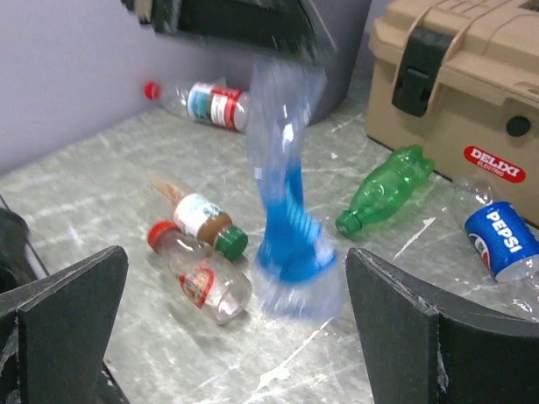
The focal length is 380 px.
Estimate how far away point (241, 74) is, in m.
0.641
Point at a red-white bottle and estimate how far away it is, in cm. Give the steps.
Pixel: (212, 104)
Edges: (192, 118), (201, 83)
Span in the image = √((201 − 192)² + (118 − 83)²) = 36 px
Real span ≈ 6.1 cm
Distance from the camera = focal length × real span / span in the image = 380 × 6.1 / 36 = 64.4 cm
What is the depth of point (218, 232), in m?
0.451
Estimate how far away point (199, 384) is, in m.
0.374
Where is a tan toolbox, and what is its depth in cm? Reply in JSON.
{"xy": [493, 85], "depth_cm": 41.8}
